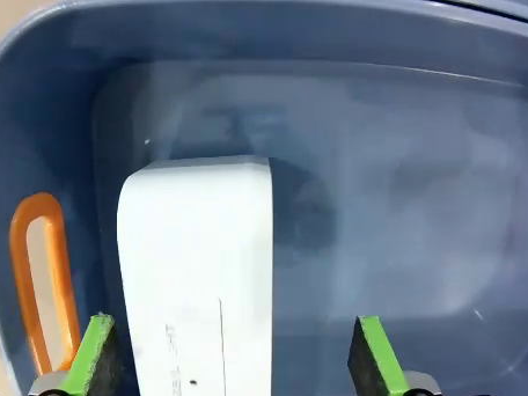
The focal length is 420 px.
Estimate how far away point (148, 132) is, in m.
0.19
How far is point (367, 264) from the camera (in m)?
0.20
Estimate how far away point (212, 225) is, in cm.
12.0
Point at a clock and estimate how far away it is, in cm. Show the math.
Location: (197, 306)
Opposite edges: (127, 316), (271, 316)
Apparent size = 271 - 127 = 144 px
True size ≈ 4.6 cm
Distance = focal length · true size / apparent size = 420 · 4.6 / 144 = 13.4 cm
